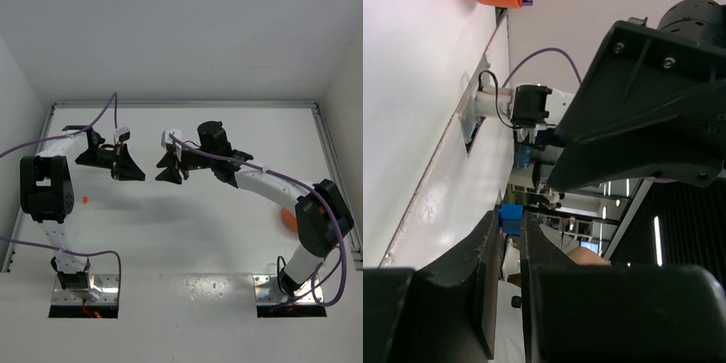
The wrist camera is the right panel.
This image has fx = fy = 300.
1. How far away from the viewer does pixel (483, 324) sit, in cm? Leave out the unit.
8.5
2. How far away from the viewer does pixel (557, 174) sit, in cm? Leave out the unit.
18.7
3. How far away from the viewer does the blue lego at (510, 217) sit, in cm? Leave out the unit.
13.3
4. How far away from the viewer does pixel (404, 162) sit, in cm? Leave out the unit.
38.5
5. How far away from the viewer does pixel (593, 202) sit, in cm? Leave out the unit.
570.5
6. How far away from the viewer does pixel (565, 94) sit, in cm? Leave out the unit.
58.9
